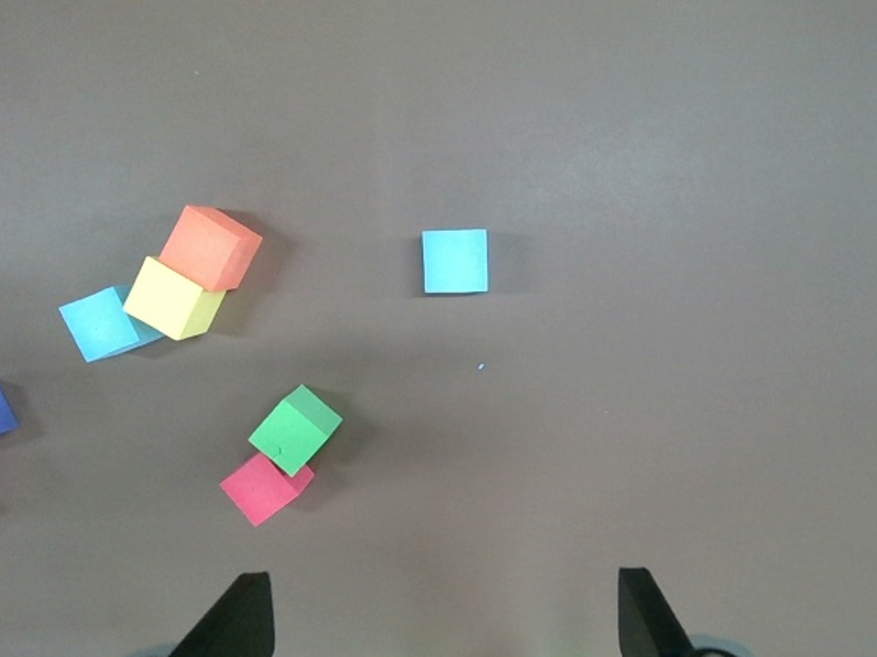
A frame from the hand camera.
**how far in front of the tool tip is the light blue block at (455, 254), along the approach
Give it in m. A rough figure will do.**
About 0.41 m

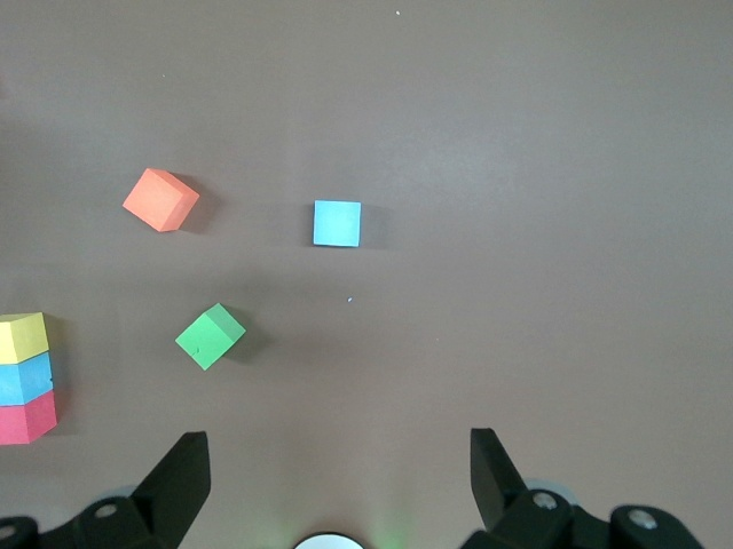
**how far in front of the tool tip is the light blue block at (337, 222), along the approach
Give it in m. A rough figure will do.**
About 0.44 m

